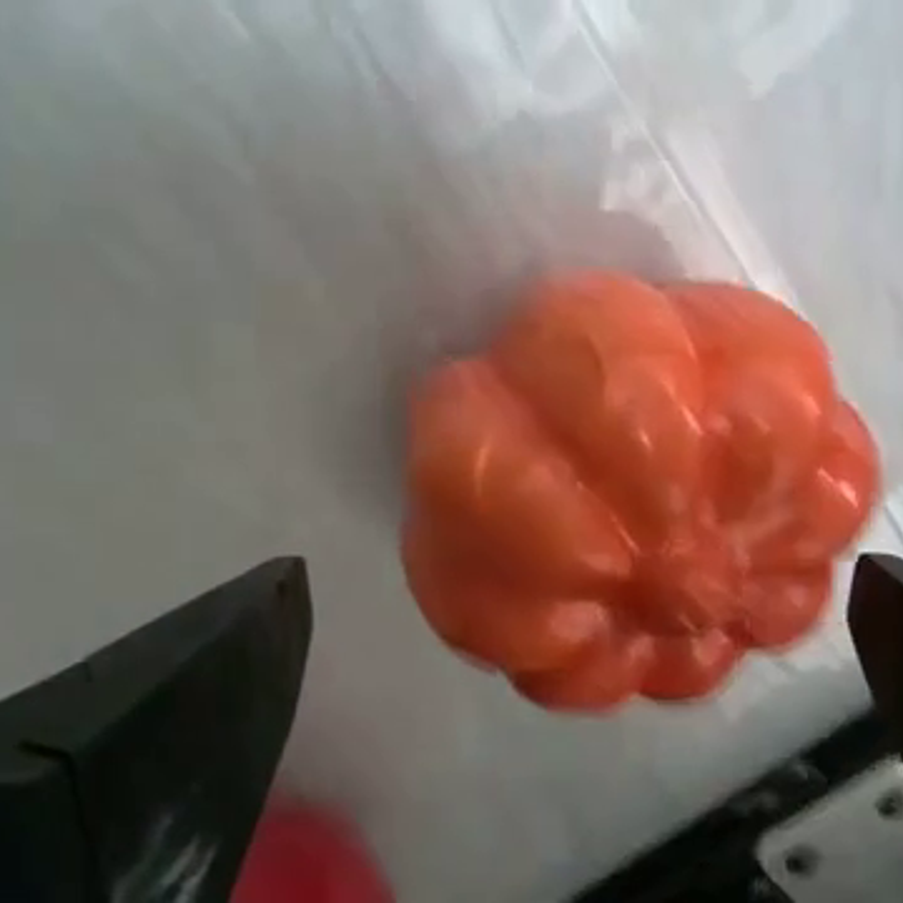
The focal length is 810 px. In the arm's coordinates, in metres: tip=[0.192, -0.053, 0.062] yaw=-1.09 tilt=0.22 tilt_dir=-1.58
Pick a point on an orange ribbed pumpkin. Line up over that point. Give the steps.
Orange ribbed pumpkin: at (635, 490)
Spot straight below the gripper: (573, 573)
Gap right in the picture ≈ 0.010 m
Gap up in the picture ≈ 0.011 m
Picture right, in the arm's axes = (cos(yaw), sin(yaw)) = (cos(-1.09), sin(-1.09)) = (0.462, -0.887)
Picture up, in the arm's axes = (-sin(yaw), cos(yaw)) = (0.887, 0.462)
Move = gap right * picture right + gap up * picture up = 0.010 * (0.462, -0.887) + 0.011 * (0.887, 0.462) = (0.014, -0.004) m
Target = tip + move = (0.192, -0.053) + (0.014, -0.004) = (0.206, -0.057) m
Distance to move = sqrt(0.014^2 + (-0.004)^2) = 0.015 m
Lined up already (within 0.02 m)? 0.015 < 0.02, so yes
